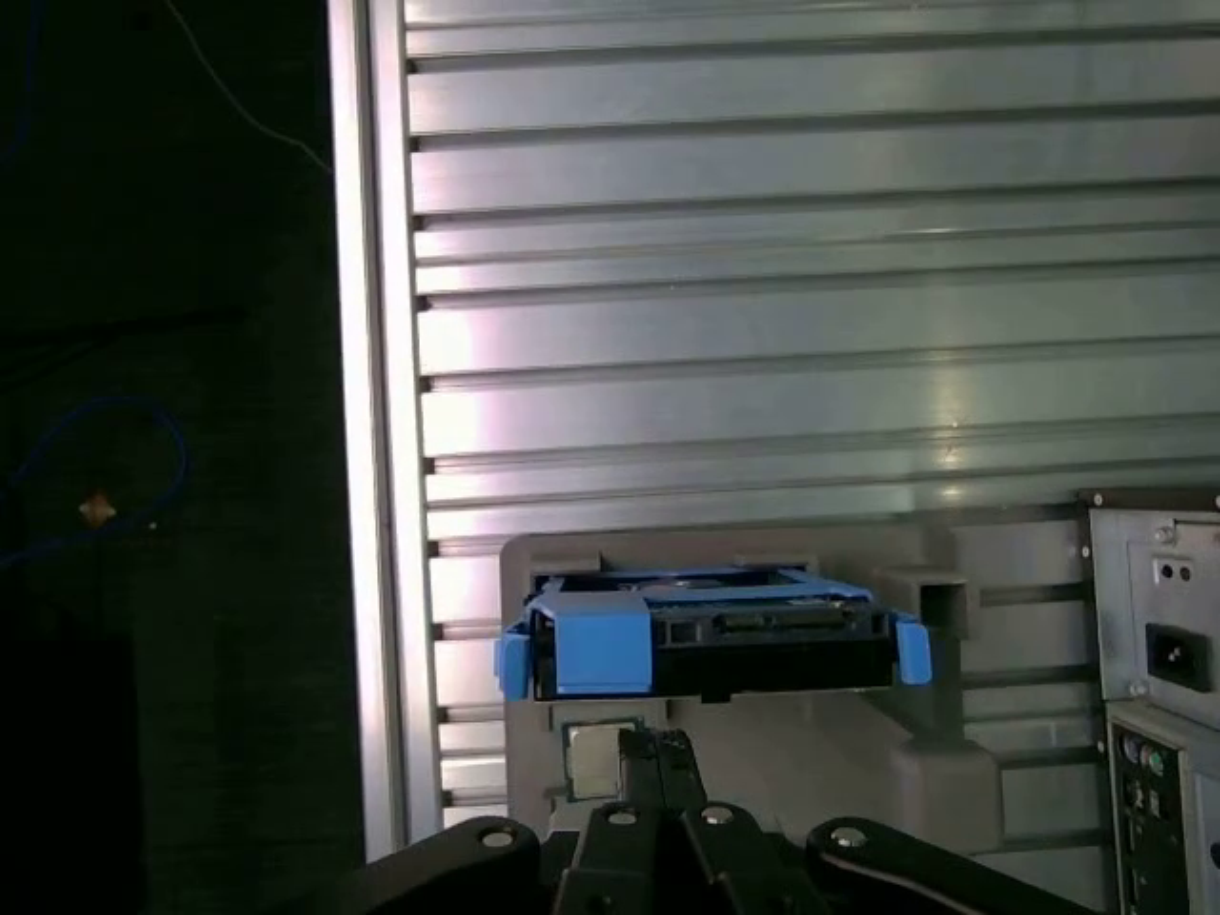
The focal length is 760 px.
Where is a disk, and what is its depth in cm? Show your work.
Location: (708, 639)
Edges: (501, 641), (918, 627)
Size in pixels = sqrt((918 - 501)^2 + (641 - 627)^2) = 417 px
True size ≈ 11.2 cm
Depth = focal length * true size / size in pixels = 760 * 11.2 / 417 = 20.4 cm
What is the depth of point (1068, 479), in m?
0.369
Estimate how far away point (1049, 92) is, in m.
0.374
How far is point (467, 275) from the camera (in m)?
0.368
